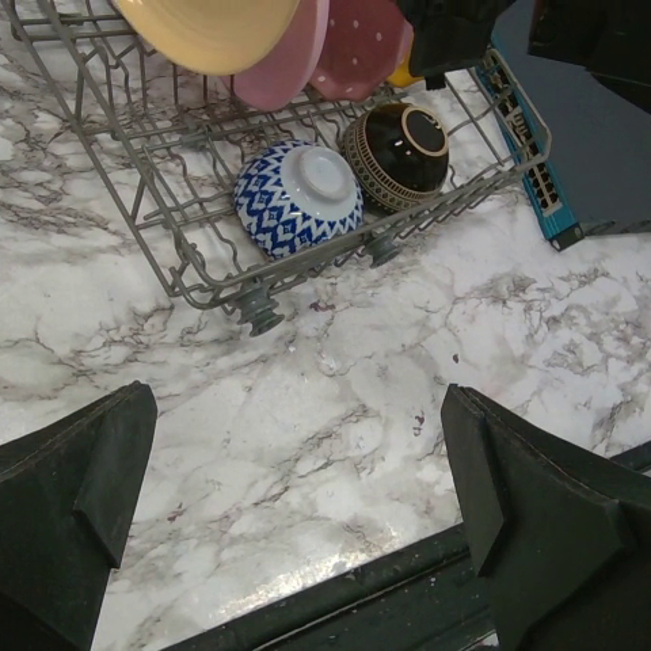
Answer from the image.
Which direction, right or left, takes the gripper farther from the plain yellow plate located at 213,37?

Right.

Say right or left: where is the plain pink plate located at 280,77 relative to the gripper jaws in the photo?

Left.

